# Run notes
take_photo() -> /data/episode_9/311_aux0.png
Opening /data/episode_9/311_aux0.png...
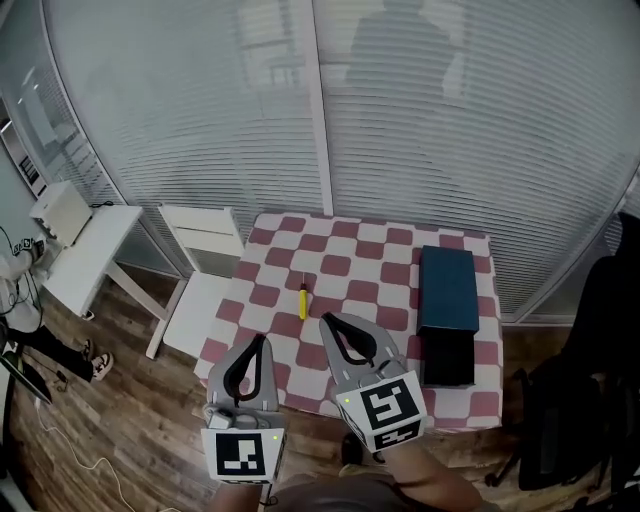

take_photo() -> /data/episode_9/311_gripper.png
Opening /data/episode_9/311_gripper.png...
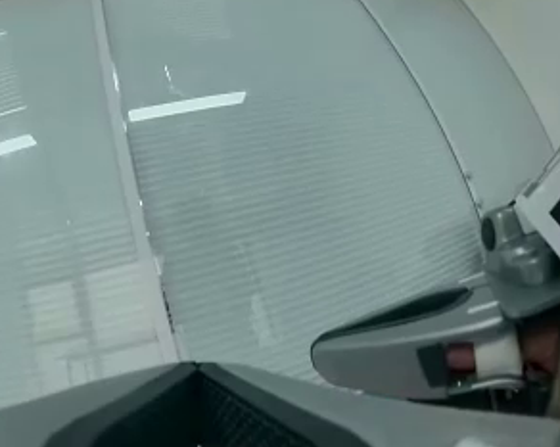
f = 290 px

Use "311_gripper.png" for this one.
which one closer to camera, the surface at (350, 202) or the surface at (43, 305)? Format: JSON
{"estimate": "surface at (43, 305)"}

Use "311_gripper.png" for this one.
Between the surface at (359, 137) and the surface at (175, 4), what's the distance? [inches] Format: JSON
{"estimate_in": 29.2}

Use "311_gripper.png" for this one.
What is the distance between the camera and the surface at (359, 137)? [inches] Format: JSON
{"estimate_in": 34.5}

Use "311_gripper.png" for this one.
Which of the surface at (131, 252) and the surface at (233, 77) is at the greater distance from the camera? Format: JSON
{"estimate": "surface at (233, 77)"}

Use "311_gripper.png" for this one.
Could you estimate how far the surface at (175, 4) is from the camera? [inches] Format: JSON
{"estimate_in": 30.9}

